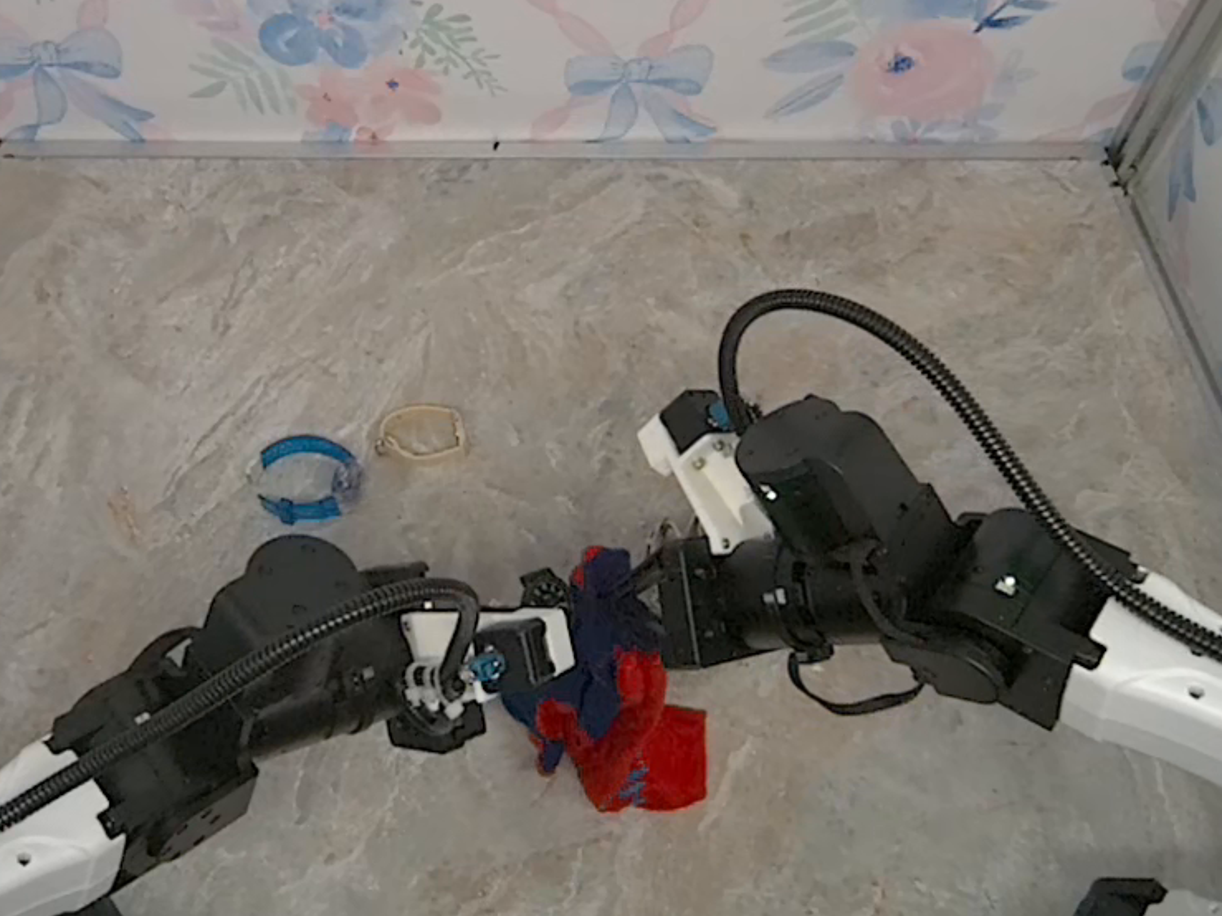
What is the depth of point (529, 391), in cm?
106.7
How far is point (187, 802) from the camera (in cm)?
56.9
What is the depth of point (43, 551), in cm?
96.4
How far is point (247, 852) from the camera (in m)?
0.825
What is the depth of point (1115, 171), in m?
1.259
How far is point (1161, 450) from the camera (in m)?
1.027
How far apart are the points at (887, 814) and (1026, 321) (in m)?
0.474
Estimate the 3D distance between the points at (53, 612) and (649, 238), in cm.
61.6
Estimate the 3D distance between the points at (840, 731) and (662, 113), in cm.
61.7
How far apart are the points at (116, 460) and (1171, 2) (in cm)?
102.6
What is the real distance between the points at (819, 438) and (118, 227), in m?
0.788
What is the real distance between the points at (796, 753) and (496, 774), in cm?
21.1
